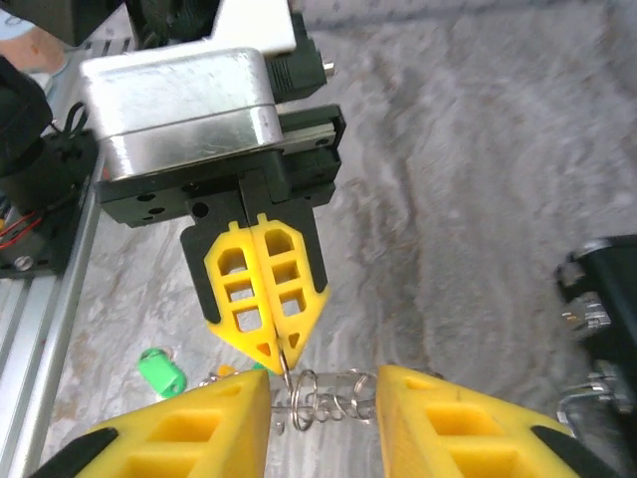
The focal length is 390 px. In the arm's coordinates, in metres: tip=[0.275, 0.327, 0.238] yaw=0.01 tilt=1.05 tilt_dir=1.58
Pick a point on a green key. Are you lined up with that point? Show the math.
Green key: at (166, 378)
Going straight down, the gripper lands at: (328, 466)
Gap right in the image ≈ -0.127 m
Gap up in the image ≈ 0.063 m
Image right, in the arm's axes = (cos(yaw), sin(yaw)) = (cos(0.01), sin(0.01)) = (1.000, 0.010)
Image up, in the arm's axes = (-sin(yaw), cos(yaw)) = (-0.010, 1.000)
Move = gap right * image right + gap up * image up = -0.127 * (1.000, 0.010) + 0.063 * (-0.010, 1.000) = (-0.128, 0.062) m
Target = tip + move = (0.275, 0.327) + (-0.128, 0.062) = (0.147, 0.389) m
Distance to move = sqrt((-0.128)^2 + 0.062^2) = 0.142 m
Lined up (within 0.02 m)? 0.142 >= 0.02, so no
